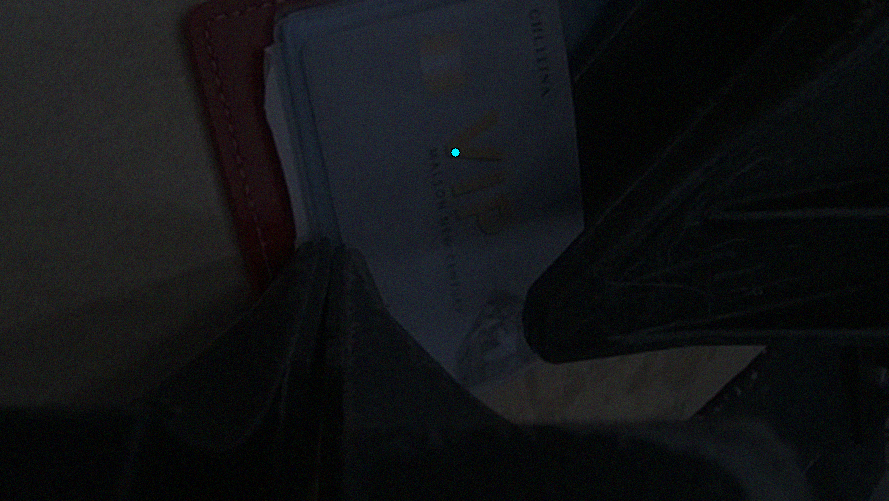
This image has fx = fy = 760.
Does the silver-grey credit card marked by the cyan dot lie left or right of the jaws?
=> Right.
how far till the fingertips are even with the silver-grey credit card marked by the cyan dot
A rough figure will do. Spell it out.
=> Eighteen millimetres.
